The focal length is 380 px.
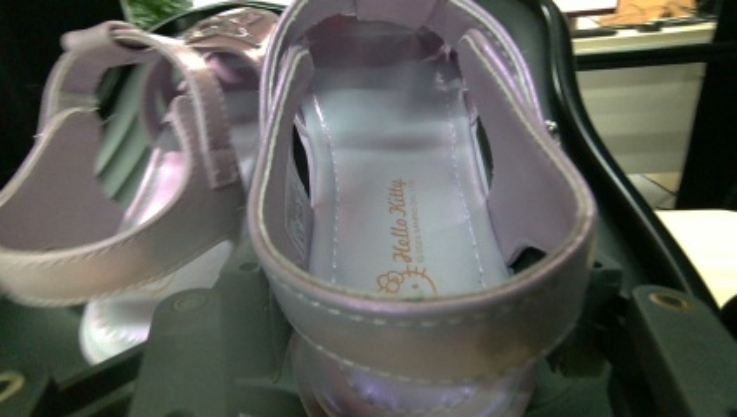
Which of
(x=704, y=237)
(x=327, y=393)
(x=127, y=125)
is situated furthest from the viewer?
(x=704, y=237)

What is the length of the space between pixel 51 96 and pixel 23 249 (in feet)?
0.156

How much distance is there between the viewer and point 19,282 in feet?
0.282

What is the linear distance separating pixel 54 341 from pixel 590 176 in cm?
21.1

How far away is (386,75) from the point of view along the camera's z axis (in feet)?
0.452

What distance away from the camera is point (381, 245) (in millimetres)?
98

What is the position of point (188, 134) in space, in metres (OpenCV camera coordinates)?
(-0.050, -0.020, 0.105)

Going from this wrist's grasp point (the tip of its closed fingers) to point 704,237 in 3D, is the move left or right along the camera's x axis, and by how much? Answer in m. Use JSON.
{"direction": "right", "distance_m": 0.295}

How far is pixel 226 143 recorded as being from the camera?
10.2 centimetres

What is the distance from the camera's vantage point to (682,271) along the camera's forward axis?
0.115 m

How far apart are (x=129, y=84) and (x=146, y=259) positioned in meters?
0.202

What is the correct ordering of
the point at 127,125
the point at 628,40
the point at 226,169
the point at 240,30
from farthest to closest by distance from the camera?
the point at 628,40, the point at 127,125, the point at 240,30, the point at 226,169

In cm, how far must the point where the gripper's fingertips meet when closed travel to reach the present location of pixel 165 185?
10.4

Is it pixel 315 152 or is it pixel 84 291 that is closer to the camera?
pixel 84 291

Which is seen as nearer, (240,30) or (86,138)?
(86,138)

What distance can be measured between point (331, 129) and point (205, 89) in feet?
0.139

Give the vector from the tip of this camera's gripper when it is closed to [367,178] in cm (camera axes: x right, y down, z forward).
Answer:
(-0.9, -1.6, 0.5)

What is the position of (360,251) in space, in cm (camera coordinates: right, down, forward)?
(-0.2, 1.1, 9.8)

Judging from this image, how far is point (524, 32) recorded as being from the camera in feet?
0.707

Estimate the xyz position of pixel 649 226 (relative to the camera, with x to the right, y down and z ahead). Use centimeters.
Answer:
(9.6, 0.6, 12.8)

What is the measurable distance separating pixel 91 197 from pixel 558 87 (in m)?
0.199

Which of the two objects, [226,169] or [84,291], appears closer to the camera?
[84,291]

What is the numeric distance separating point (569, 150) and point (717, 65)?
1.005m

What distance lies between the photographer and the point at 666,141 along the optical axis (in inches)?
42.46

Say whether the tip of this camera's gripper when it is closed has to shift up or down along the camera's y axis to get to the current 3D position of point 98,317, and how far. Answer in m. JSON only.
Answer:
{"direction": "down", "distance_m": 0.028}

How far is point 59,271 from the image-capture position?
0.279 ft

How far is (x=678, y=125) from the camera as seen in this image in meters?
1.039
